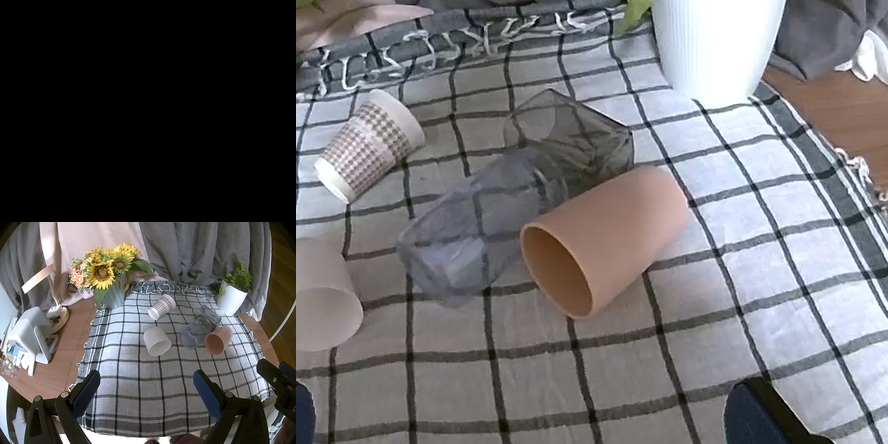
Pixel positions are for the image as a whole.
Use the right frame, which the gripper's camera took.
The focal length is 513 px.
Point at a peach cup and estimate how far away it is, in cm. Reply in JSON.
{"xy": [603, 239], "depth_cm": 31.7}
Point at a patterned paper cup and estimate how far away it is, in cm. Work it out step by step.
Pixel: (371, 144)
Edges: (321, 182), (407, 109)
Span in pixels = sqrt((407 - 321)^2 + (182 - 109)^2) = 113 px
Actual span ≈ 10.2 cm
Depth = focal length * actual span / span in pixels = 513 * 10.2 / 113 = 46.3 cm
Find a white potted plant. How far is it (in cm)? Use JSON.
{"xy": [720, 24], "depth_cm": 40.8}
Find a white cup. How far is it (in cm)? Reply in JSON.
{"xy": [312, 293], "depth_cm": 32.9}
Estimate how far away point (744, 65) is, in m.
0.448
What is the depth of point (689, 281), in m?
0.361
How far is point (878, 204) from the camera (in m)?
0.372
